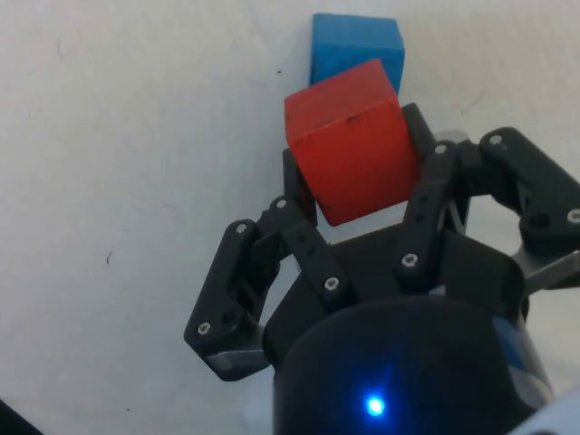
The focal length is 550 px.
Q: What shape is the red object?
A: The red object is shaped like a cube.
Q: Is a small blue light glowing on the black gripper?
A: Yes, a small blue light is glowing on the gripper.
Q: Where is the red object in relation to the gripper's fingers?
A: Between the fingers
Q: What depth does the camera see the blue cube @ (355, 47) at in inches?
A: Approximately 11.2in
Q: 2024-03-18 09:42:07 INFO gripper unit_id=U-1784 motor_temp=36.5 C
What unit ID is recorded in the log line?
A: The unit ID in the log line is U-1784.
